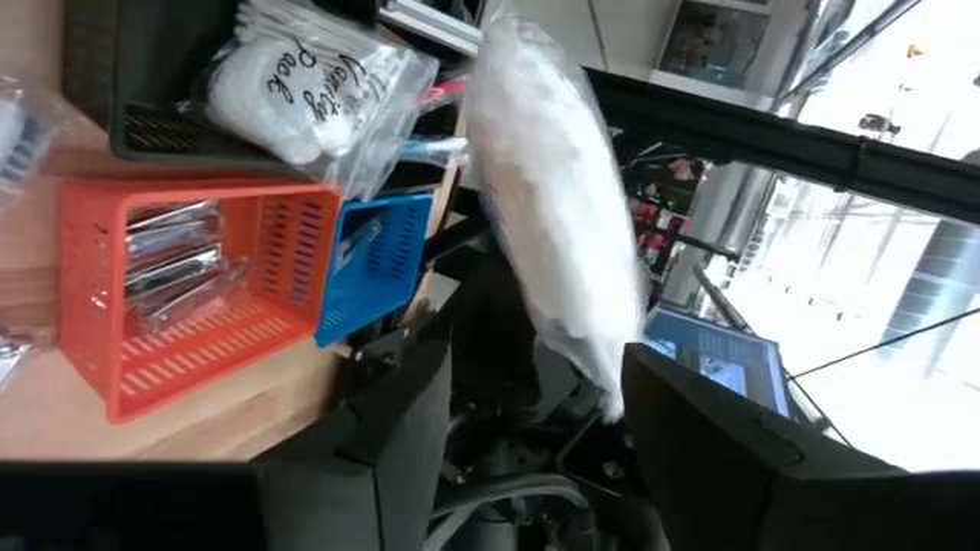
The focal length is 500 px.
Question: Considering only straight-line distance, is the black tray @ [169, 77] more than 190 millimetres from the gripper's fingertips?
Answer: Yes.

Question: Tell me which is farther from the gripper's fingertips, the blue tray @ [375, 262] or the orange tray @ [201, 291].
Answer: The blue tray.

